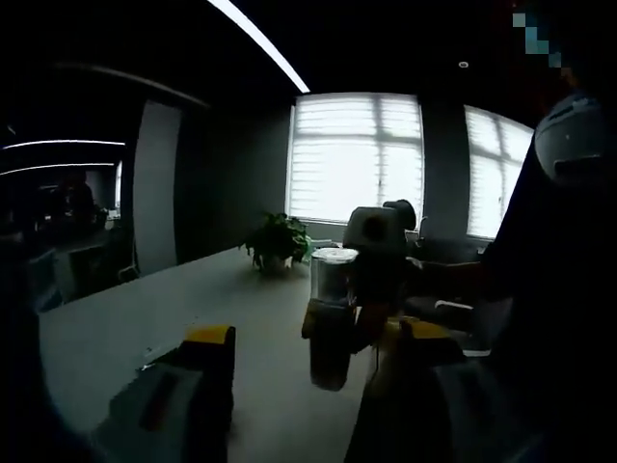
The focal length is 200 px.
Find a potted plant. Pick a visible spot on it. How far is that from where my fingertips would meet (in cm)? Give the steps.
Where the fingertips would meet: pixel (308, 310), depth ≈ 12.4 cm
Potted plant: pixel (277, 245), depth ≈ 109.5 cm
Ahead = object depth - fingertip depth = 109.5 - 12.4 = 97.1 cm
Right of the fingertips ≈ -18.8 cm
Down from the fingertips ≈ 2.4 cm
Straight-line distance = √(ahead² + right² + down²) = √(97.1² + (-18.8)² + 2.4²) = 98.9 cm
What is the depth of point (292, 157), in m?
2.651
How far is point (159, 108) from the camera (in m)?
1.880
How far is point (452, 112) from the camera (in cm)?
182.5
